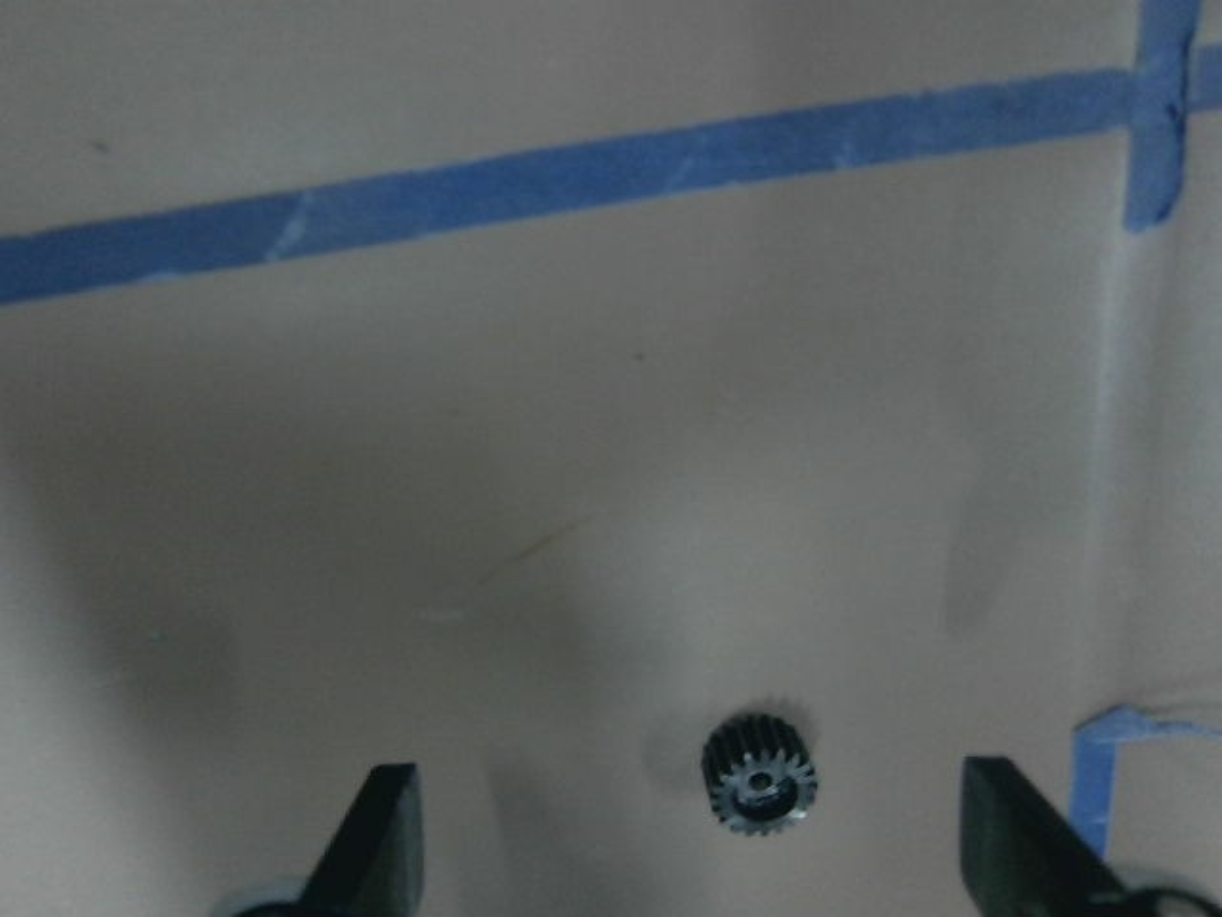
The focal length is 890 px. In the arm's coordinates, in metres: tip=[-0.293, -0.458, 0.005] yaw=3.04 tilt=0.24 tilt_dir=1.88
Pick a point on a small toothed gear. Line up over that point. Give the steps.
Small toothed gear: at (760, 782)
Going straight down, the gripper lands at: (669, 718)
Gap right in the image: about 0.019 m
Gap up in the image: about -0.015 m
Image right, in the arm's axes = (cos(yaw), sin(yaw)) = (cos(3.04), sin(3.04)) = (-0.995, 0.101)
Image up, in the arm's axes = (-sin(yaw), cos(yaw)) = (-0.101, -0.995)
Move = gap right * image right + gap up * image up = 0.019 * (-0.995, 0.101) + (-0.015) * (-0.101, -0.995) = (-0.017, 0.017) m
New position = tip + move = (-0.293, -0.458) + (-0.017, 0.017) = (-0.310, -0.441) m
Distance to move = sqrt((-0.017)^2 + 0.017^2) = 0.024 m
Lined up already (within 0.02 m)? 0.024 >= 0.02, so no
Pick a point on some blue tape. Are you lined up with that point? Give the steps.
Blue tape: at (1159, 86)
Going straight down, the gripper lands at: (669, 718)
Gap right in the image: about 0.079 m
Gap up in the image: about 0.116 m
Image right, in the arm's axes = (cos(yaw), sin(yaw)) = (cos(3.04), sin(3.04)) = (-0.995, 0.101)
Image up, in the arm's axes = (-sin(yaw), cos(yaw)) = (-0.101, -0.995)
Move = gap right * image right + gap up * image up = 0.079 * (-0.995, 0.101) + 0.116 * (-0.101, -0.995) = (-0.090, -0.107) m
New position = tip + move = (-0.293, -0.458) + (-0.090, -0.107) = (-0.383, -0.565) m
Distance to move = sqrt((-0.090)^2 + (-0.107)^2) = 0.140 m
Lined up (within 0.02 m)? 0.140 >= 0.02, so no
